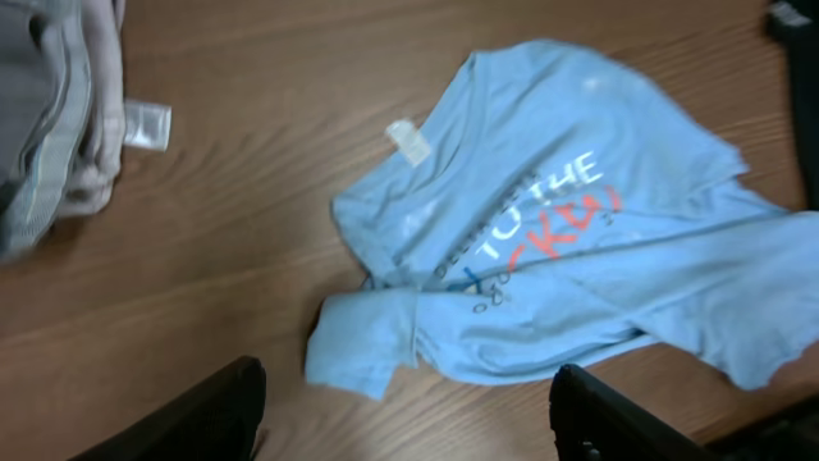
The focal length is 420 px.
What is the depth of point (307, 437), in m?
0.408
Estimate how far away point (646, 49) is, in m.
0.484
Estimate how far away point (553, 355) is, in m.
0.462
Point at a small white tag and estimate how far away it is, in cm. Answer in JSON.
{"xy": [407, 138], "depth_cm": 42.6}
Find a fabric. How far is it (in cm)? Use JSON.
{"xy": [570, 242], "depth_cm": 46.6}
